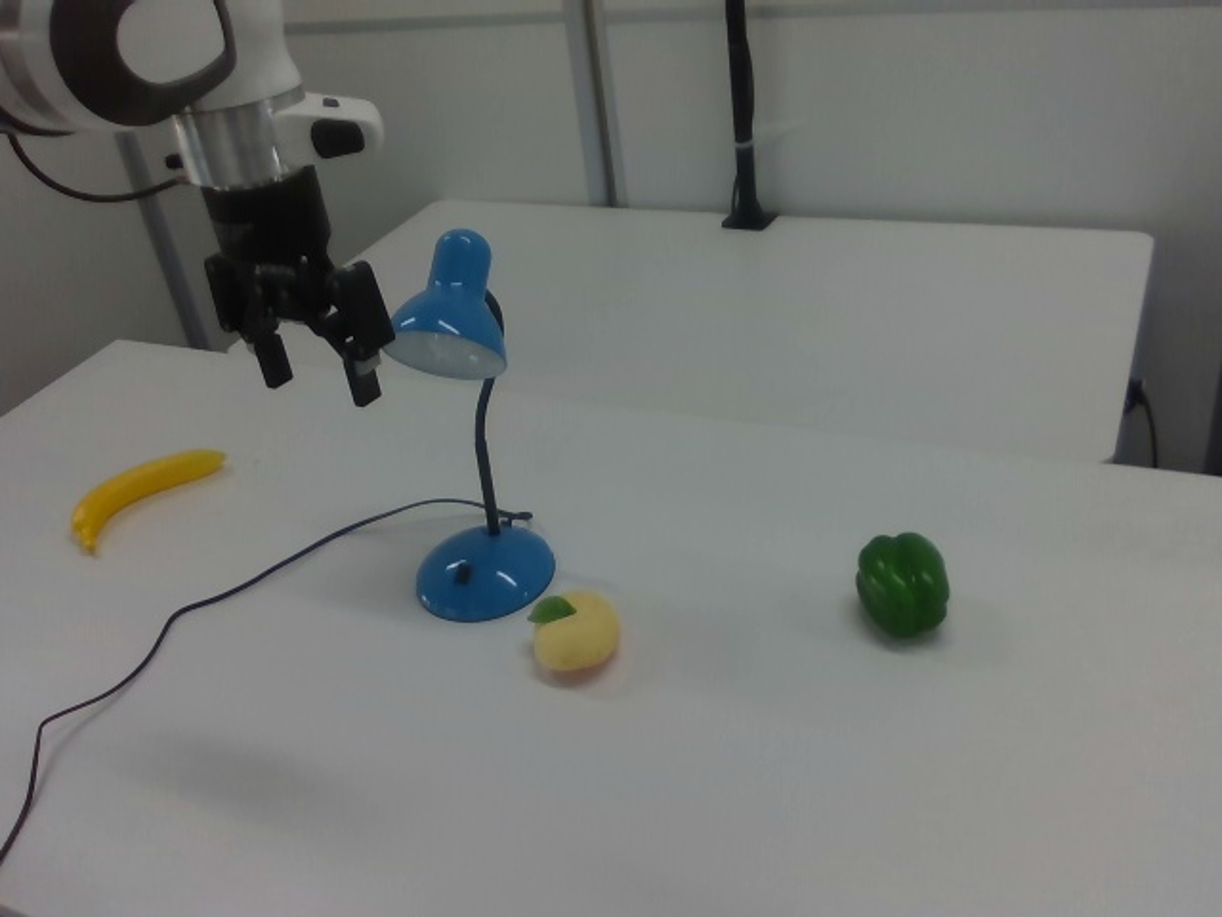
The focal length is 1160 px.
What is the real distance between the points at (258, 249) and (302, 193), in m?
0.046
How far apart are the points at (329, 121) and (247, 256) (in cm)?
10.6
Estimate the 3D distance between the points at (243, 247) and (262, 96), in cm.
9.8
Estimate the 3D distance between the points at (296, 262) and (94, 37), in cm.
20.2
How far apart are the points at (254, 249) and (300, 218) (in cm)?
3.6
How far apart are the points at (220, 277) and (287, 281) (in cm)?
7.0
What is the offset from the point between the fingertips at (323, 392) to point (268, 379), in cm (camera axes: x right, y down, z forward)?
-4.4, -1.1, 1.1
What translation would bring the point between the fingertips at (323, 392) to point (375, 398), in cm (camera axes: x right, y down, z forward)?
4.3, 0.5, -2.4
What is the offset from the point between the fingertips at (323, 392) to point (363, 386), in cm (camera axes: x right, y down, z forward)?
3.8, -0.2, -3.9
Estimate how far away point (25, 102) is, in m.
0.643
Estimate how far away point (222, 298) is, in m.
0.844
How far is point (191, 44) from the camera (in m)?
0.649
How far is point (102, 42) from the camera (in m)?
0.611
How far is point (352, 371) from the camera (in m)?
0.808
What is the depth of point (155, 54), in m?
0.632
